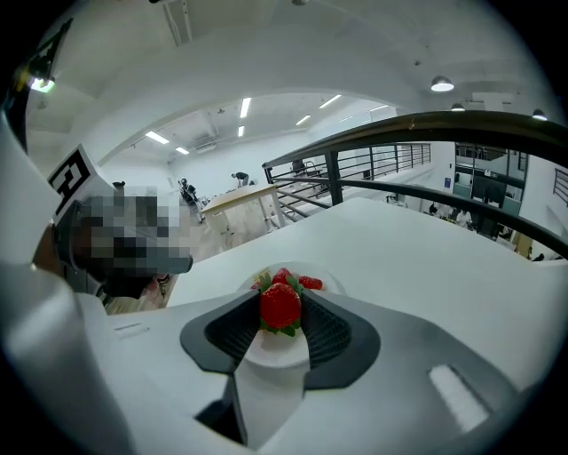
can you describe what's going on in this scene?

a gripper with dark jaws is reaching over a white tabletop, with a red strawberry between its jaws and more red fruit on a plate just beyond. behind it is a bright white room with a dark railing, another table and lights on the ceiling. part of the left side has been pixelated.

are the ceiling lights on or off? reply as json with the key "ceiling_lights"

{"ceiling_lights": "on"}

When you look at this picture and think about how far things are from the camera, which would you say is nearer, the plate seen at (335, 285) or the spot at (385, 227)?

the plate seen at (335, 285)

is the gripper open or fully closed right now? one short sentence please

the gripper is partly open, with a gap between its jaws.

